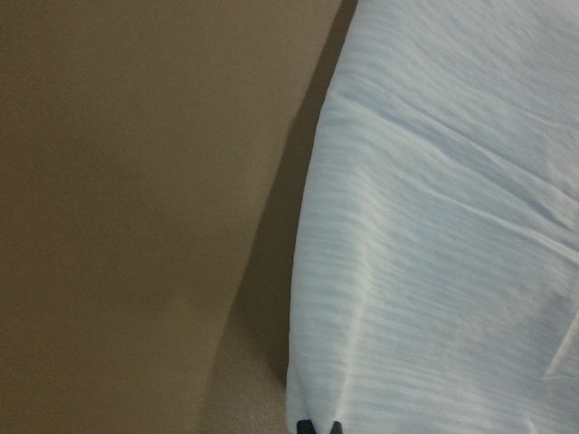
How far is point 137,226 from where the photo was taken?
0.166 metres

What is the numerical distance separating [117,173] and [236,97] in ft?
0.187

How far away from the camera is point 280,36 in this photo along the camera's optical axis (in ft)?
0.590

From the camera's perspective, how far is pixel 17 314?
0.508 feet

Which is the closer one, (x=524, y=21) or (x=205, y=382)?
(x=205, y=382)

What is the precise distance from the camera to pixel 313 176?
0.181m

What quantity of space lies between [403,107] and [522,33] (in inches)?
3.15

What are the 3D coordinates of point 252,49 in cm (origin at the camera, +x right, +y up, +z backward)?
(-1.6, 7.2, -17.7)

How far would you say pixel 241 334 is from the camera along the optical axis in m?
0.177

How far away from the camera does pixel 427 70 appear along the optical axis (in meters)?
0.193

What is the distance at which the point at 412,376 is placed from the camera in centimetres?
19.4

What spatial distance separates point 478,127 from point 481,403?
136 millimetres

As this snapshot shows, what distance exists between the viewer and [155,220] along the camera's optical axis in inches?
6.60

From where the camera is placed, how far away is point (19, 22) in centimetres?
15.3

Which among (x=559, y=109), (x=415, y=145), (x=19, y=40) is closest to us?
(x=19, y=40)

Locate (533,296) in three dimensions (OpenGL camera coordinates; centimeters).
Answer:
(12.3, -3.9, -21.2)

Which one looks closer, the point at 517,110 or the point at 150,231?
the point at 150,231

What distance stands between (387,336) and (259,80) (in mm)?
126

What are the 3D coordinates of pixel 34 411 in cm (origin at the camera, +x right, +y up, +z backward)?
(-9.6, -7.2, -15.7)

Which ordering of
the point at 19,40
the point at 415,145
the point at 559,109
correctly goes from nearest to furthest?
the point at 19,40 → the point at 415,145 → the point at 559,109

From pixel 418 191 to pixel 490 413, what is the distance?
11.9 cm

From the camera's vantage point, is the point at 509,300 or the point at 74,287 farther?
the point at 509,300

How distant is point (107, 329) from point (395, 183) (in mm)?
135
